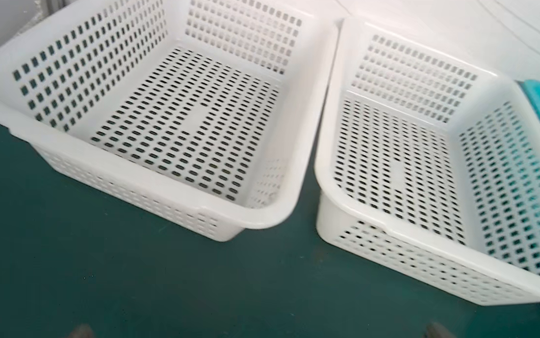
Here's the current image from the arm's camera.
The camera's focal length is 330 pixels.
- Camera-to-point (218, 333) range?
- 27.2cm
- depth of point (78, 155)
- 21.7cm
- Compare the depth of point (214, 84) and point (290, 155). Which is farther?
- Point (214, 84)
